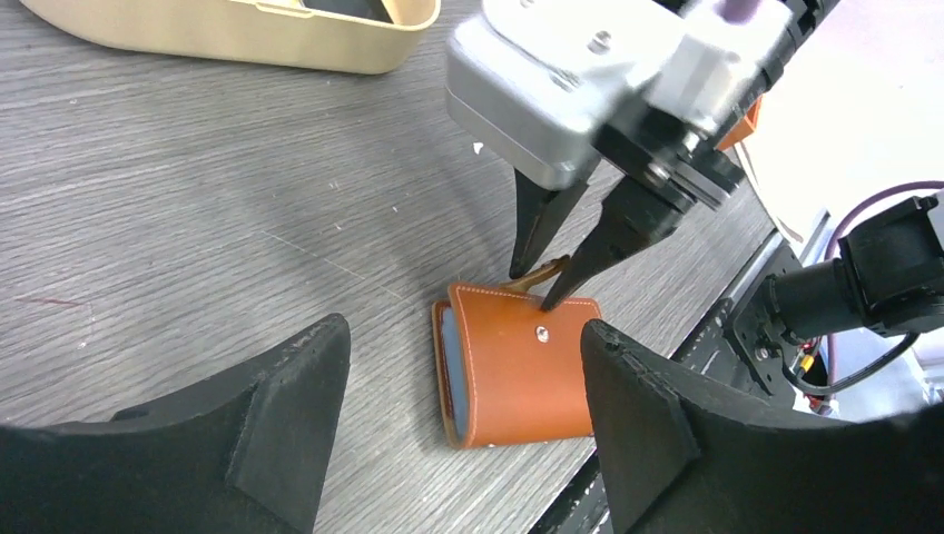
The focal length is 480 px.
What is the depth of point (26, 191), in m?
0.167
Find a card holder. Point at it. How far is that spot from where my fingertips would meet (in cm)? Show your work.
Where the fingertips would meet: pixel (463, 328), depth ~ 14.9 cm
Card holder: pixel (509, 367), depth ~ 22.6 cm
Forward = object depth - fingertip depth = 22.6 - 14.9 = 7.7 cm
Right of the fingertips ~ 2.0 cm
Down from the fingertips ~ 2.8 cm
Straight-line distance = sqrt(forward**2 + right**2 + down**2) = sqrt(7.7**2 + 2.0**2 + 2.8**2) = 8.4 cm
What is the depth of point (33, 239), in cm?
16.3
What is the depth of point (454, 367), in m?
0.219
